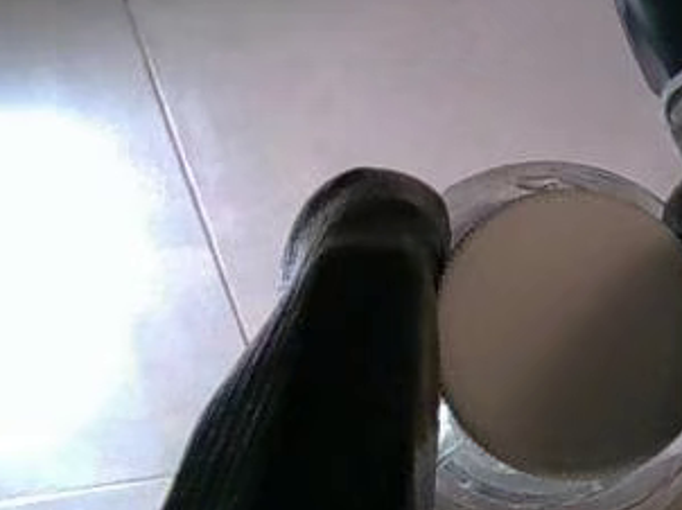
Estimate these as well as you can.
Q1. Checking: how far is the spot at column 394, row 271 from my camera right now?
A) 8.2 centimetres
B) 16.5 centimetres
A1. A

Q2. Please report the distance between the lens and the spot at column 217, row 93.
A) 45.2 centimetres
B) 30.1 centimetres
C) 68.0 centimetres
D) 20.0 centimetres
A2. C

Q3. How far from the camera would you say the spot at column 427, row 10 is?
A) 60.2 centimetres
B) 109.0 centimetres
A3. A

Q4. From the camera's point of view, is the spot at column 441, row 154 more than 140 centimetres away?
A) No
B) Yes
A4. A

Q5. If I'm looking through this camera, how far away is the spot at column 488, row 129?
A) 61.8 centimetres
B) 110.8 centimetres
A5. A

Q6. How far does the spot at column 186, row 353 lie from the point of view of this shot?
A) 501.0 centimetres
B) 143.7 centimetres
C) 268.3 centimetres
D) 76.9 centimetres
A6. D

